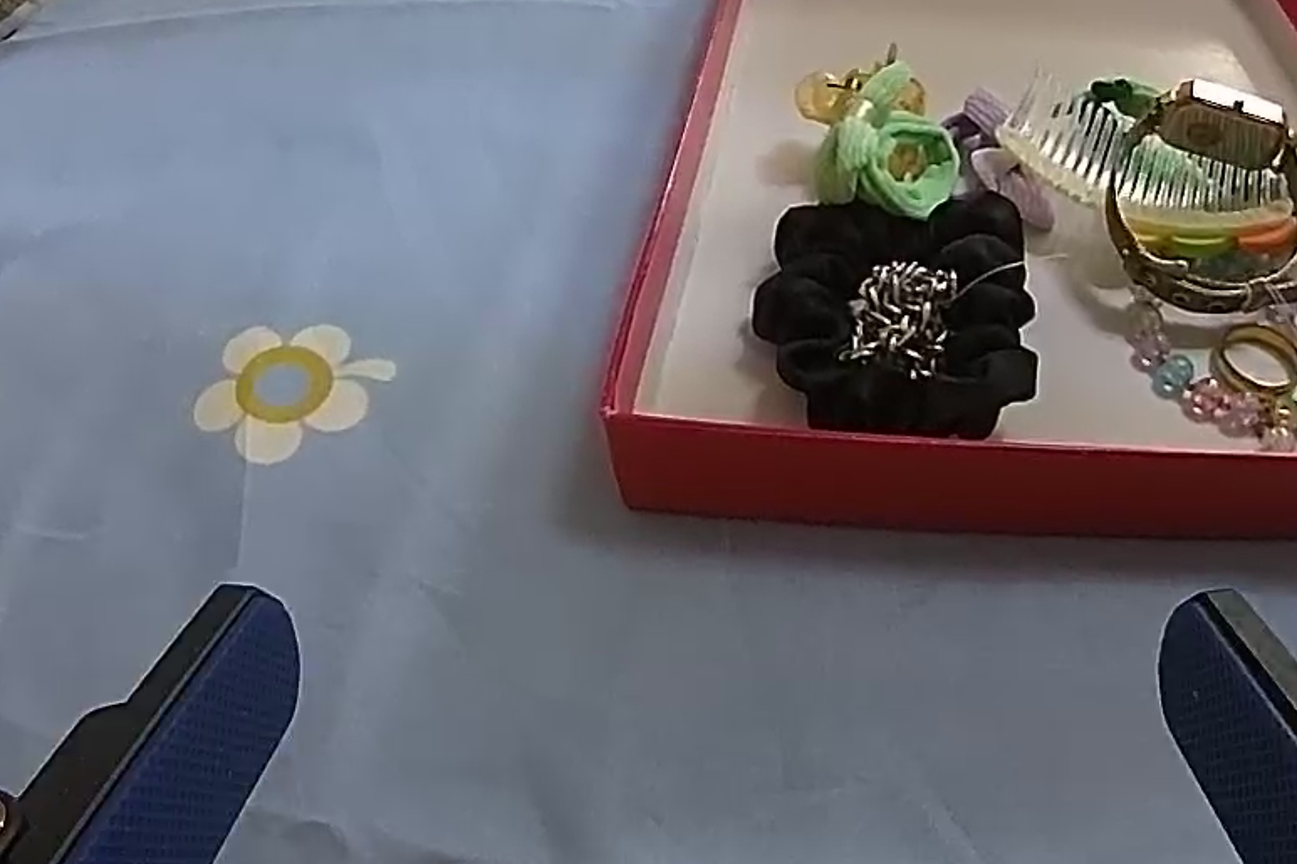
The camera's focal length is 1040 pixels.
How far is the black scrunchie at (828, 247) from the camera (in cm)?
23.5
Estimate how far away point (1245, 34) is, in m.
0.355
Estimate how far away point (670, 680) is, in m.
0.180
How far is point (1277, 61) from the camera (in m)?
0.341
